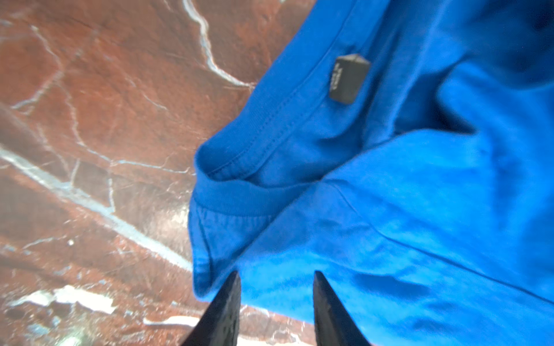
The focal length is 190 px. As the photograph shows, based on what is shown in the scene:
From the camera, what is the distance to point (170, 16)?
0.080 metres

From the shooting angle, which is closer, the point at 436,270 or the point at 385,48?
the point at 385,48

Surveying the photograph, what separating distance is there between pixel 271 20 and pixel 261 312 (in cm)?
15.2

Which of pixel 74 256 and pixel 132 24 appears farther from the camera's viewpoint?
pixel 74 256

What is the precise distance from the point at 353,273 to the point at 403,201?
45 millimetres

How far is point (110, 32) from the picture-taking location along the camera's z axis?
0.080m

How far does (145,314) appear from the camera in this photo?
120 millimetres

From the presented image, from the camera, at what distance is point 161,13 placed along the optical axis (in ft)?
0.259

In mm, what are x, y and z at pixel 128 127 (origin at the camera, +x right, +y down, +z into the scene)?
(-68, -19, 90)

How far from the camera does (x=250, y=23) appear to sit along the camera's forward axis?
82mm

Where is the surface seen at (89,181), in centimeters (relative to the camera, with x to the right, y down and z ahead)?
(-9.2, 0.4, 9.6)

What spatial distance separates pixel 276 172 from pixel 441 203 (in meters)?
0.084

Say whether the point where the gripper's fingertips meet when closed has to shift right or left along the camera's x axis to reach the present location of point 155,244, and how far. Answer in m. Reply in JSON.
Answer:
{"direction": "left", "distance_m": 0.066}

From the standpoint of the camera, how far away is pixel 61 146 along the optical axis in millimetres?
90

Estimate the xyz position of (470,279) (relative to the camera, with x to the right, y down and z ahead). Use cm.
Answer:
(10.6, 5.5, 10.6)

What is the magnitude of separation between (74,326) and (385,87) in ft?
0.694

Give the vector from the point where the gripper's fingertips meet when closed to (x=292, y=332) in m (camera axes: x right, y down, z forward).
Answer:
(0.012, 0.051, 0.038)

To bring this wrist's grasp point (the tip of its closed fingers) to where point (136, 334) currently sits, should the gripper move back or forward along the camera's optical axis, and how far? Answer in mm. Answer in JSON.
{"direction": "forward", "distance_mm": 29}

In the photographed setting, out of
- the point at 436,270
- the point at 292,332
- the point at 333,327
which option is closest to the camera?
the point at 333,327

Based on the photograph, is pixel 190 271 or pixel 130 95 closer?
pixel 130 95

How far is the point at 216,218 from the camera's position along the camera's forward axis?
0.093 metres

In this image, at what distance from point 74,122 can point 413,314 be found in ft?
0.640

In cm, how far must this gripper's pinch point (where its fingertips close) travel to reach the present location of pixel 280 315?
5.0

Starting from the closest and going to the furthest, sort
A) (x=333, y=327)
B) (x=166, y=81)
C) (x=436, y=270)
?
(x=333, y=327)
(x=166, y=81)
(x=436, y=270)

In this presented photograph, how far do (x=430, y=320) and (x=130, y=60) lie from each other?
0.638ft

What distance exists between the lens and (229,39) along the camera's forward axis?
0.083 meters

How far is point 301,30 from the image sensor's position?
0.260 ft
